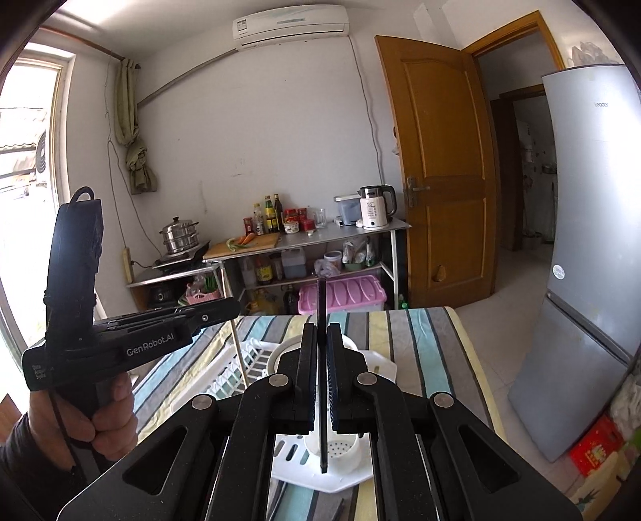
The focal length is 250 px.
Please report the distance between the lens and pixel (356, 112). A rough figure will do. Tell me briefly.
About 1.5 m from the camera.
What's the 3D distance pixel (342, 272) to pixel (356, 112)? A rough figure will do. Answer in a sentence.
I get 1.2 m.
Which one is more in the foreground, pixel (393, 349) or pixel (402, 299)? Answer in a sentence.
That's pixel (393, 349).
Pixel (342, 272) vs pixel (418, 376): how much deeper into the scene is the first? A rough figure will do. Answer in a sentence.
Pixel (342, 272) sits 1.3 m further back.
